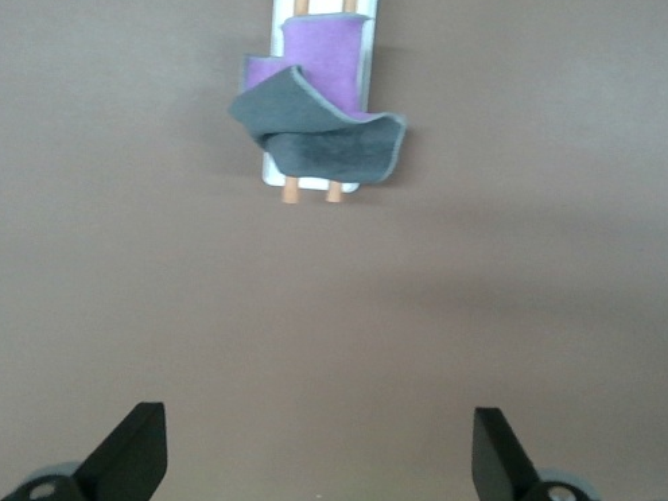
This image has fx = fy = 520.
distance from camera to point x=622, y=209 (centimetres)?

Somewhere near 59.6 centimetres.

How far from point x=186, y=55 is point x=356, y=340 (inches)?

It comes to 14.8 inches.

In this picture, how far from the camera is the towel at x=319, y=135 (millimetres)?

The camera is 458 millimetres from the towel at x=319, y=135.

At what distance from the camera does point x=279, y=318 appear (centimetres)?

I'd say 63.1 centimetres.

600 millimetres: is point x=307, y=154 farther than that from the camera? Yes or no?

no

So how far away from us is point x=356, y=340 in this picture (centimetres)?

Maybe 63.6 centimetres.

